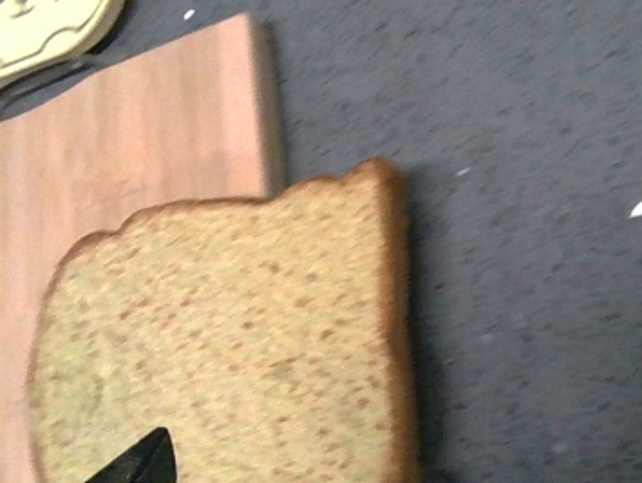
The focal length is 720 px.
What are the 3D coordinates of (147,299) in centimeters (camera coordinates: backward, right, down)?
(-25.2, -5.8, 2.0)

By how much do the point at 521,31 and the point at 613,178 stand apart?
6.4 centimetres

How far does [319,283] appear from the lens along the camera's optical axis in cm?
22.4

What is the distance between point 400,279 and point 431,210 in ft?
0.119

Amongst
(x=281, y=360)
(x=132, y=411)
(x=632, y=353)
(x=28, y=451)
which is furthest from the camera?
(x=28, y=451)

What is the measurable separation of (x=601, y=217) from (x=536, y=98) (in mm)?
48

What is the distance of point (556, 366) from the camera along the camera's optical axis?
212mm

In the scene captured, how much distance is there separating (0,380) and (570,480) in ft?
0.734

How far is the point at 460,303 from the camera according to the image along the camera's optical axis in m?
0.232

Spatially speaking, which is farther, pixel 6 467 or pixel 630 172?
pixel 6 467

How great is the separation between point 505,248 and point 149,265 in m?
0.121

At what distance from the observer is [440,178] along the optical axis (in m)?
0.247

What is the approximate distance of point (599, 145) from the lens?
223 mm

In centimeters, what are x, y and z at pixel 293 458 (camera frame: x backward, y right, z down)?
(-21.1, -0.8, 6.4)

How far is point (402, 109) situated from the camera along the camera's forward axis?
26.1 centimetres

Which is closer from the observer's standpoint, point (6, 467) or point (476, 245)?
point (476, 245)

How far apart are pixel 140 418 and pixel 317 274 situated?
77mm

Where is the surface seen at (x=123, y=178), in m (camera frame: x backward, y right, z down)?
(-0.297, -0.077, -0.025)

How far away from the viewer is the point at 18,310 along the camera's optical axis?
30.6 centimetres

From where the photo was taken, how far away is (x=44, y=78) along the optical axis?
13.68 inches

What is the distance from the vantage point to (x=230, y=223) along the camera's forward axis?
244 mm

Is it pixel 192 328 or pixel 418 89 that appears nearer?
pixel 192 328

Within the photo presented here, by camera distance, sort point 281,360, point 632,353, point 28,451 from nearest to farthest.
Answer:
point 632,353
point 281,360
point 28,451
